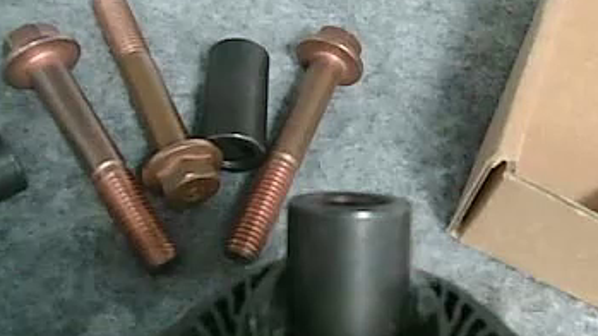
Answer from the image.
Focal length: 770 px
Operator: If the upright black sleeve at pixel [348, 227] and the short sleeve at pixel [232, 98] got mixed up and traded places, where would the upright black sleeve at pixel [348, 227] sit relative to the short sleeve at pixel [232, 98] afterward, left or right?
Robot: Left.
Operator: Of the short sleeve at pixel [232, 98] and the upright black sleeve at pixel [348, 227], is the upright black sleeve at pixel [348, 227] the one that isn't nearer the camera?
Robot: No.
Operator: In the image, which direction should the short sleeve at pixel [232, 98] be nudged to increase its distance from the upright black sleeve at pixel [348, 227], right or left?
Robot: Left.
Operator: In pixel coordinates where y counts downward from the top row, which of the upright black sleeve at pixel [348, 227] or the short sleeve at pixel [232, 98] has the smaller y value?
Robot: The short sleeve.
